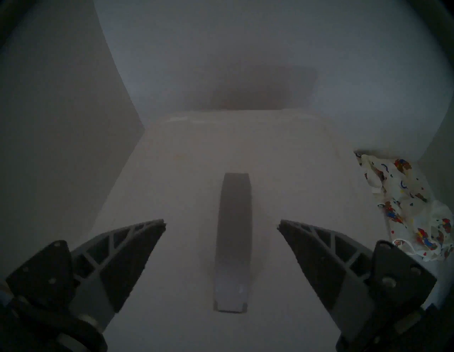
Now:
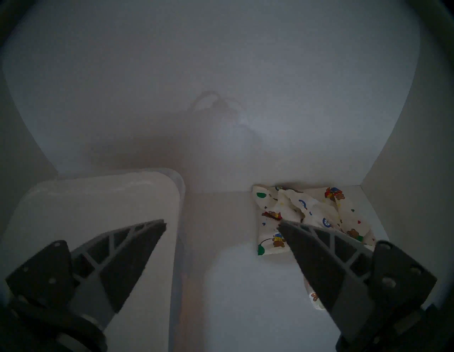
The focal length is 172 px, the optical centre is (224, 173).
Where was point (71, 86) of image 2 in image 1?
[199, 26]
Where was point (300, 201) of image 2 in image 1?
[382, 165]
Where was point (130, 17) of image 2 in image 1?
out of view
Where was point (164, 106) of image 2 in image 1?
[290, 59]
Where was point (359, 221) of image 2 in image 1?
[422, 188]
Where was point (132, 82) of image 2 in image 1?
[268, 32]
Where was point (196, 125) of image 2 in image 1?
[312, 81]
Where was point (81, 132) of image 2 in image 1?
[191, 78]
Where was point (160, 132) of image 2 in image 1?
[275, 85]
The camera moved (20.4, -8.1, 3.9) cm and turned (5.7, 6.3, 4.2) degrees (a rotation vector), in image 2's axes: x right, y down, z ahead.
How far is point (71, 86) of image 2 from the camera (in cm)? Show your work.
Same point in image 1: (199, 26)
Lens distortion: too large to triangulate
Depth by eye ~ 28.6 cm
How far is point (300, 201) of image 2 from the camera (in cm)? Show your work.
Same point in image 1: (382, 165)
Lens distortion: too large to triangulate
Depth by eye ~ 43.3 cm
